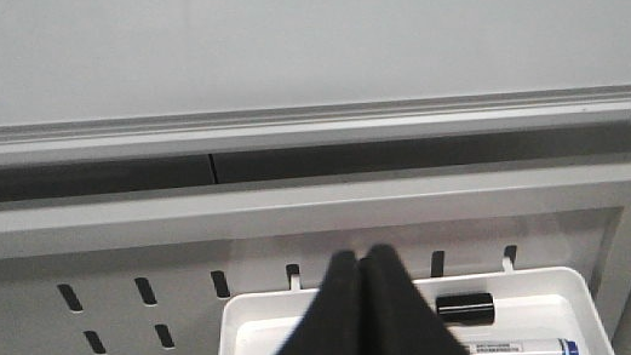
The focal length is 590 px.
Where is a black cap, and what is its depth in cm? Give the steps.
Pixel: (465, 309)
Edge pixels: (464, 294), (465, 325)
Apparent size = √((465 − 464)² + (325 − 294)²) = 31 px
Actual size ≈ 1.7 cm
Depth = focal length × actual size ÷ apparent size = 590 × 1.7 ÷ 31 = 32.4 cm
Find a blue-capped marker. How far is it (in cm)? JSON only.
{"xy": [515, 348], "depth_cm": 30.9}
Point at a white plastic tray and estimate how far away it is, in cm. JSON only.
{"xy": [267, 319], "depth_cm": 32.5}
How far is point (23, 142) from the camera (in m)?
0.248
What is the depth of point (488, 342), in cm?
31.4
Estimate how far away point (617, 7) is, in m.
0.239
